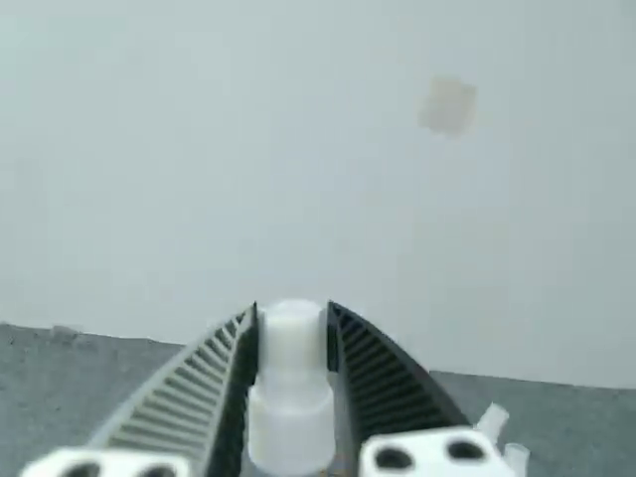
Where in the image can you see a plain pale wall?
(318,150)

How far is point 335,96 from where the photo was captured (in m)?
0.483

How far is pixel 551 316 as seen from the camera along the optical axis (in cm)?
61.5

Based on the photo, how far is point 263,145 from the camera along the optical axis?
49.7cm

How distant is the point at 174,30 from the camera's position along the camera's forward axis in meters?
0.445

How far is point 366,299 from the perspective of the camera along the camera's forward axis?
1.901 feet

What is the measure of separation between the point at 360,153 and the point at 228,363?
0.434 m

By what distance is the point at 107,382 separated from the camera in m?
0.458

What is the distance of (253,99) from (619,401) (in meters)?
0.622

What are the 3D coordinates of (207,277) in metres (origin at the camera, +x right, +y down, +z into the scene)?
(-0.134, 0.043, 0.545)

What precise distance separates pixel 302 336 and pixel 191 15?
41.9cm

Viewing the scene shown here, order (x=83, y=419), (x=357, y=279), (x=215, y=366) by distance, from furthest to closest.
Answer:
1. (x=357, y=279)
2. (x=83, y=419)
3. (x=215, y=366)

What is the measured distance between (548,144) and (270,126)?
12.56 inches

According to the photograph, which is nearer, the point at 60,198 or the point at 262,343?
the point at 262,343

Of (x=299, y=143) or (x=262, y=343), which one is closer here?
(x=262, y=343)

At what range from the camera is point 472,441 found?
2.93 inches

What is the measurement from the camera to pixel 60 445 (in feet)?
1.272

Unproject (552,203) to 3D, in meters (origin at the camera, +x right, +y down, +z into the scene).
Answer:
(0.286, -0.048, 0.548)
